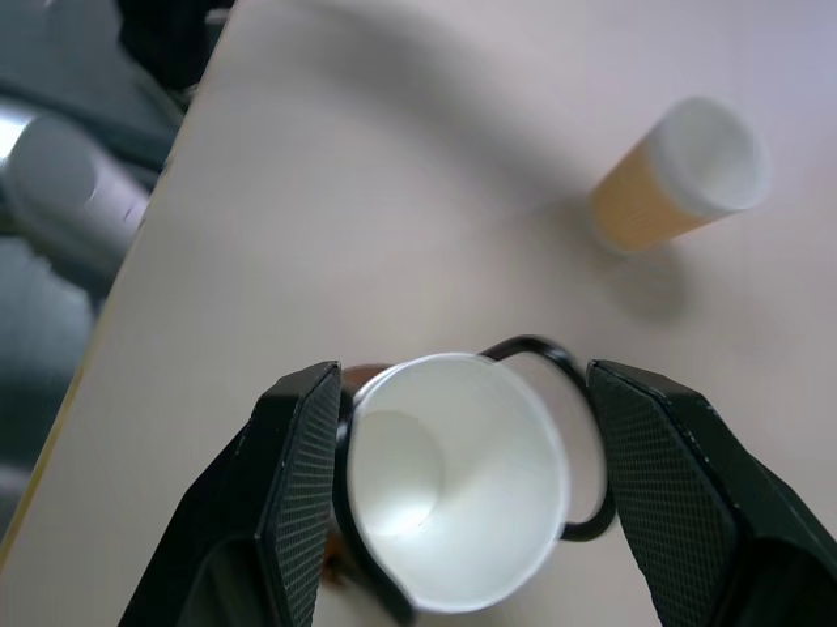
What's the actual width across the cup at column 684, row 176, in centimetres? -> Around 6.3cm
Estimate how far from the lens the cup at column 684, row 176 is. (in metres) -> Around 0.276m
